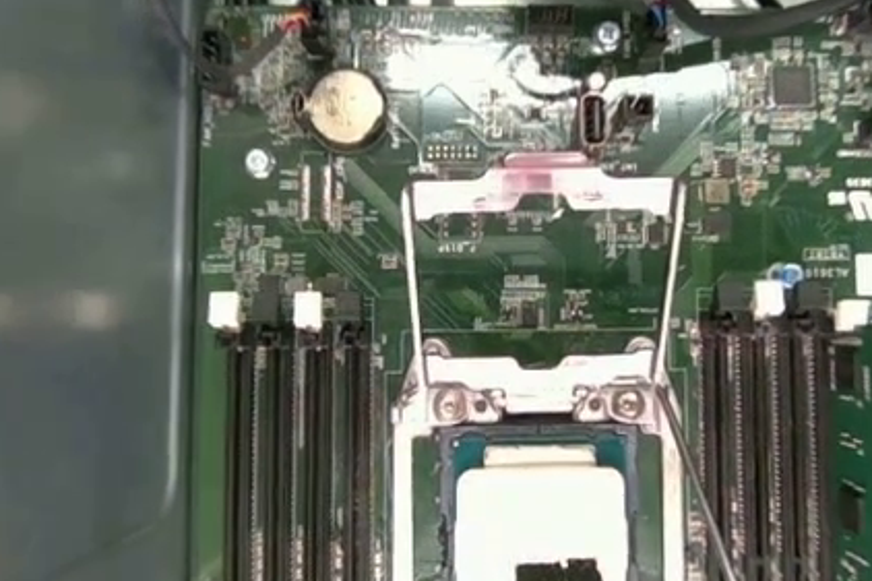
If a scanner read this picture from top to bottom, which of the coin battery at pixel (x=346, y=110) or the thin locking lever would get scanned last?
The thin locking lever.
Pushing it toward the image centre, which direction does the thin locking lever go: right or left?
Left.
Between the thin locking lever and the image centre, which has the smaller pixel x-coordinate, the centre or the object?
The centre.
